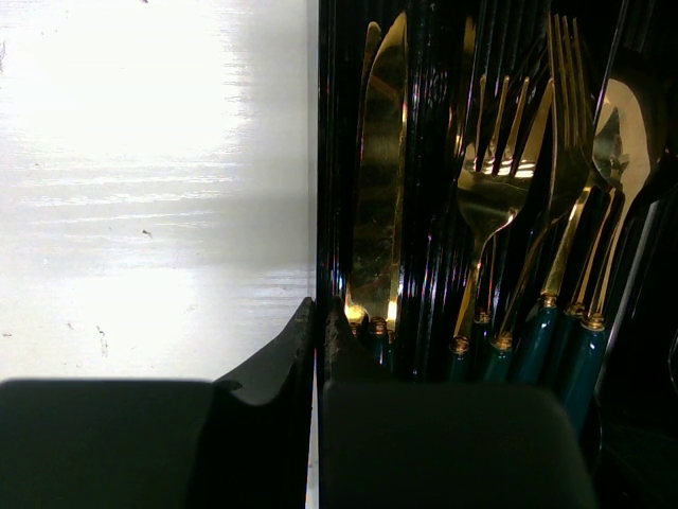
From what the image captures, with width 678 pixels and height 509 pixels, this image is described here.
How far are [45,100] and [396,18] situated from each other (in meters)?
0.120

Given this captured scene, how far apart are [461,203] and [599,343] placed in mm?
83

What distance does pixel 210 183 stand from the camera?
0.156 m

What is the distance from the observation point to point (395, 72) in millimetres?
139

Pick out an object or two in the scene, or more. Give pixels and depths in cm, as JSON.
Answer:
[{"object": "forks", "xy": [509, 171], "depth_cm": 14.6}, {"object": "spoon", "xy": [627, 132], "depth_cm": 14.3}, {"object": "knives", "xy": [380, 180], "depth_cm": 14.9}]

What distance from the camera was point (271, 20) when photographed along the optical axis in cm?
13.9

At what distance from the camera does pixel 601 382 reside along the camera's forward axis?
0.624 feet

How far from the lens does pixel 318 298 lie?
0.168 meters

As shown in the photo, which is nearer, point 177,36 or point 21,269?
point 177,36

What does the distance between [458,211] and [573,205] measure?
1.62 inches

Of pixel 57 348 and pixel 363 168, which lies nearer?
pixel 363 168

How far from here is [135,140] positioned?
5.76 inches

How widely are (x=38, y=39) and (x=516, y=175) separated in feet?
0.537

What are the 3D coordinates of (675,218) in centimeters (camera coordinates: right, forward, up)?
(13.1, 16.0, 1.5)

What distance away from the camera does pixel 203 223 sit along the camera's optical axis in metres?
0.161

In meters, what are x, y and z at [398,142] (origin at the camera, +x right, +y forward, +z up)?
(0.021, 0.145, 0.040)

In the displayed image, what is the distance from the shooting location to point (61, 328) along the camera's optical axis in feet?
0.552

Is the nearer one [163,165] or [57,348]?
[163,165]
